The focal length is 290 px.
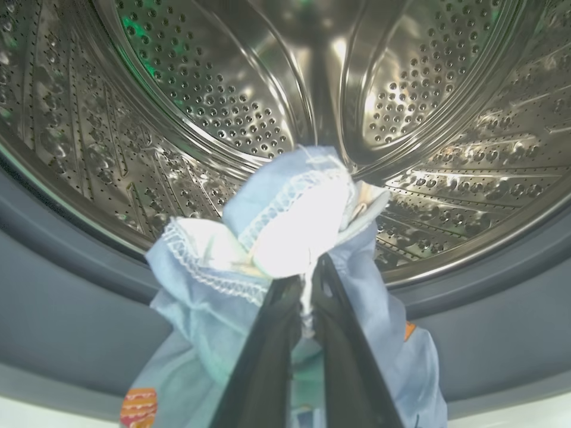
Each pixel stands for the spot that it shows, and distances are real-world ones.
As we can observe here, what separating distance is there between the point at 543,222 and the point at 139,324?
225 mm

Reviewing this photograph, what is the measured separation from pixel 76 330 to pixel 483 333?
0.20m

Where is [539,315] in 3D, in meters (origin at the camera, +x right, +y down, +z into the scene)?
(0.120, 0.049, 0.127)

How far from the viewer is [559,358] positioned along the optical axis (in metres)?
0.11

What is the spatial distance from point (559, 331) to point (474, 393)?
48 mm

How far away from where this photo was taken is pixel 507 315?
138 millimetres

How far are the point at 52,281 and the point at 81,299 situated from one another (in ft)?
0.05

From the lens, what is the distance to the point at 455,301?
162 millimetres

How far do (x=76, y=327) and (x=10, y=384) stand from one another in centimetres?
3.3

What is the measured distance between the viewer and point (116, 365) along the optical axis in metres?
0.14

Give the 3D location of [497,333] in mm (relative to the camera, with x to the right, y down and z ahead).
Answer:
(104, 59, 137)

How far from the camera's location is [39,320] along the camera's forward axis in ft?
0.44

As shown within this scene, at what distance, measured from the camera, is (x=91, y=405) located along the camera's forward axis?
5.05 inches

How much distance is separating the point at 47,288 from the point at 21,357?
0.114ft

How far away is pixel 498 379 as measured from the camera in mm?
128

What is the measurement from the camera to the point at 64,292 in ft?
0.49

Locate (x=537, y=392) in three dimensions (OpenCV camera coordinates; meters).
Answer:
(0.110, 0.079, 0.118)

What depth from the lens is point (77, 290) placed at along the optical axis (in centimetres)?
15.6
